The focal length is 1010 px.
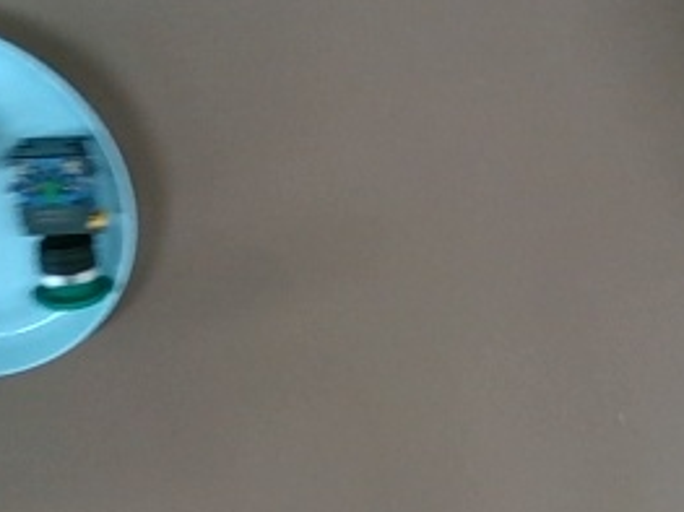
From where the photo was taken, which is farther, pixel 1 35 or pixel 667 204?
pixel 667 204

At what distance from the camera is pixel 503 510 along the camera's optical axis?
1.925 ft

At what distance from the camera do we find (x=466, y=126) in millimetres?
484

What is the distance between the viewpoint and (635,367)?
1.790 feet

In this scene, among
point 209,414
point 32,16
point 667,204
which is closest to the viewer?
point 32,16

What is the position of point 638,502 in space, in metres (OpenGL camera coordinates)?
(0.176, -0.147, -0.588)

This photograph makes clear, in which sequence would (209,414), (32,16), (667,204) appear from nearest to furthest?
(32,16) → (667,204) → (209,414)

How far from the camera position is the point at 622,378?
1.798ft

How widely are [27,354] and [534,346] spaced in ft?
0.870

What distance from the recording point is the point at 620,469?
575 millimetres

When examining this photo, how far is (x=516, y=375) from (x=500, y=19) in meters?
0.192

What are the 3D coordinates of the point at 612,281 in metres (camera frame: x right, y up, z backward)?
(0.140, -0.014, -0.522)

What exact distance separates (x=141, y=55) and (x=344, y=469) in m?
0.254

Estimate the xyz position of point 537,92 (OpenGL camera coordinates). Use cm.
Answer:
(9.1, 7.6, -47.8)

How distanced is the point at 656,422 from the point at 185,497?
0.272 metres

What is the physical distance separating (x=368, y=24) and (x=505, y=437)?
244 mm

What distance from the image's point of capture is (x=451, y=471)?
0.573 metres

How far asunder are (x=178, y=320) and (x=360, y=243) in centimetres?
10.4

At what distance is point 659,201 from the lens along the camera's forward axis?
50.3 cm

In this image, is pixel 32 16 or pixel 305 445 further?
pixel 305 445

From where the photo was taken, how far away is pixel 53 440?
556 millimetres

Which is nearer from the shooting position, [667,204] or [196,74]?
[196,74]

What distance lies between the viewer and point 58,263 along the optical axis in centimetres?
47.6
